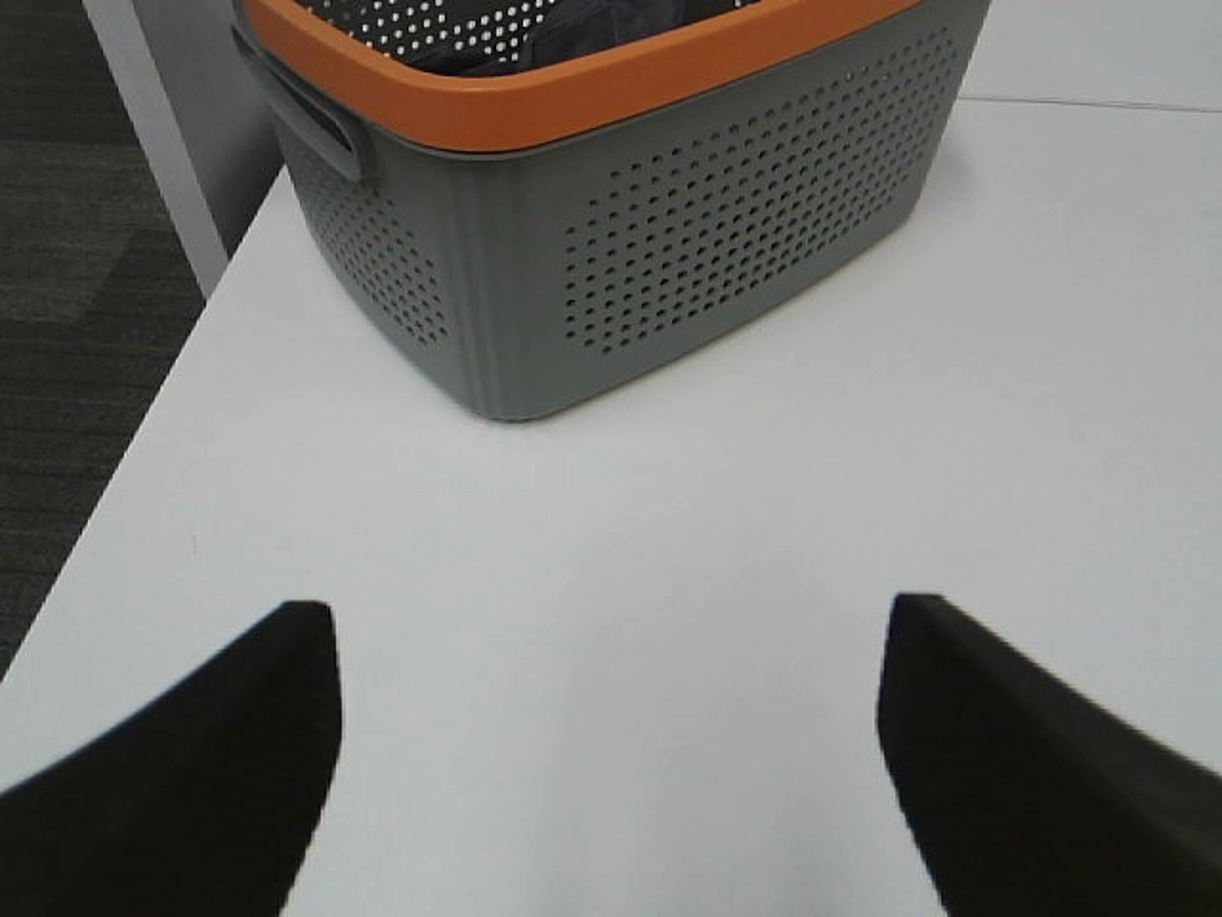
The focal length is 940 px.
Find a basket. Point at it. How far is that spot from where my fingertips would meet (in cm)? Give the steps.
Where the fingertips would meet: pixel (606, 664), depth ≈ 12.1 cm
Basket: pixel (558, 228), depth ≈ 38.2 cm
Ahead = object depth − fingertip depth = 38.2 − 12.1 = 26.1 cm
Right of the fingertips ≈ -2.0 cm
Down from the fingertips ≈ -10.8 cm
Straight-line distance = √(ahead² + right² + down²) = √(26.1² + (-2.0)² + (-10.8)²) = 28.3 cm
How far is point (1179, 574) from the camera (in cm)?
42.2
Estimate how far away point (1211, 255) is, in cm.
57.3
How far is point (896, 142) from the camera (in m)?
0.503
